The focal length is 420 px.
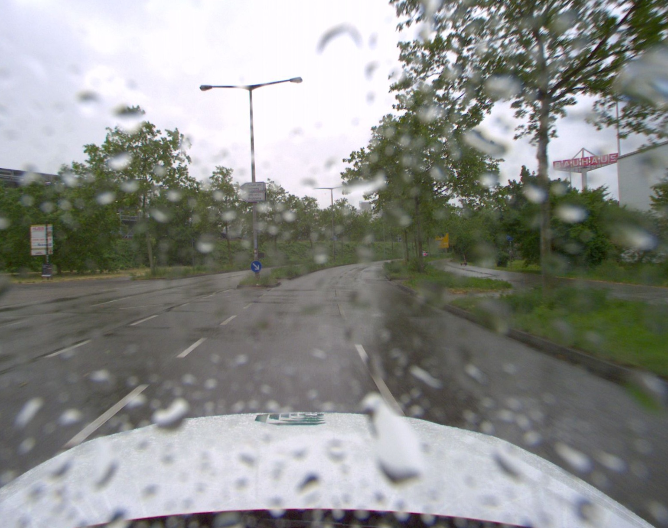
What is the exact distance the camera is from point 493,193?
23971mm

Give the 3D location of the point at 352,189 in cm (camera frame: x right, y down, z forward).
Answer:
(104, -486, 2801)

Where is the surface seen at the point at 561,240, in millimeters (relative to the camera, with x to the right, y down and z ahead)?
(11900, -1240, 24021)

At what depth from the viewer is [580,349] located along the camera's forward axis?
6.60 metres

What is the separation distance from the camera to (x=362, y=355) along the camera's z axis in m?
6.42

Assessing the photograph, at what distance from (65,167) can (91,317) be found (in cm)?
1927

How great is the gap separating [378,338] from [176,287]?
576 inches

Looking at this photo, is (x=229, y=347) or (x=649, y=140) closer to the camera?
(x=229, y=347)

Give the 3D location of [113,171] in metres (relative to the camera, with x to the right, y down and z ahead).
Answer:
(-15.19, -6.28, 27.07)

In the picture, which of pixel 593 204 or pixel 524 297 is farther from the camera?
pixel 593 204

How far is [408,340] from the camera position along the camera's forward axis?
757 cm

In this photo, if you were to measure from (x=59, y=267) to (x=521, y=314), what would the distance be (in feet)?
130

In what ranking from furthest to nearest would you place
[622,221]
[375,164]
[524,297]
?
1. [375,164]
2. [622,221]
3. [524,297]

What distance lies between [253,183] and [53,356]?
1567 cm

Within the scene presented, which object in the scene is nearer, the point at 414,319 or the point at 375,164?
the point at 414,319

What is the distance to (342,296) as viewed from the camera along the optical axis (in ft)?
50.4

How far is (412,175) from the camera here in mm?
22884

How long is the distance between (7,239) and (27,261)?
4320 millimetres

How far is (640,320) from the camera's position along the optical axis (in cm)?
798

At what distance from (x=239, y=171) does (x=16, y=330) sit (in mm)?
13871

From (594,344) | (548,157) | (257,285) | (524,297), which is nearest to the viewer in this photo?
(594,344)

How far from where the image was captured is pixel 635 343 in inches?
250

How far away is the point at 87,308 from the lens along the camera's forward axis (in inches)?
460
